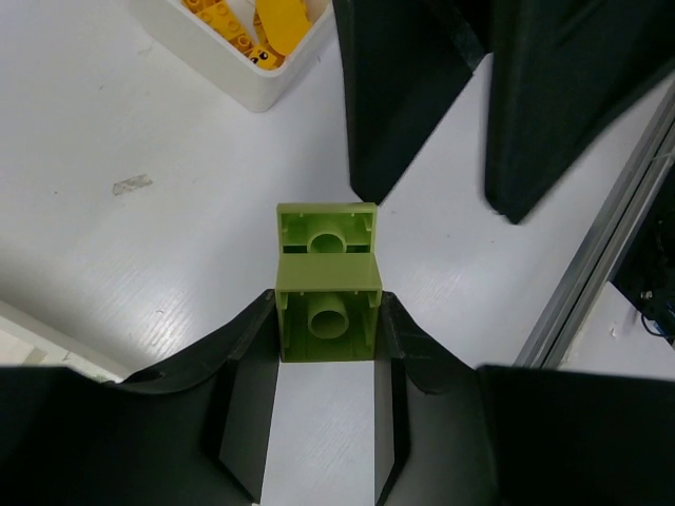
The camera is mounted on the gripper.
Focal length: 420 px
Q1. So which is further, the wider white tray at (227, 79) or the lime green lego at (328, 283)?
A1. The wider white tray, it's more distant.

Q2. So which is further, the spot at pixel (26, 163) or the spot at pixel (255, 491)?
A2. The spot at pixel (26, 163), it's more distant.

Q3. So which is further, the spot at pixel (594, 312) or the spot at pixel (172, 350)?
A3. The spot at pixel (594, 312), it's more distant.

Q4. So which is further, the spot at pixel (573, 61) or the spot at pixel (65, 334)?
A4. The spot at pixel (65, 334), it's more distant.

Q5. Give the depth of the spot at pixel (159, 124) relative to the camera.
A5. I'd say 343 millimeters.

Q6. What's the straight distance from the wider white tray at (227, 79) over to the lime green lego at (328, 283)?
A6. That's roughly 267 millimeters.

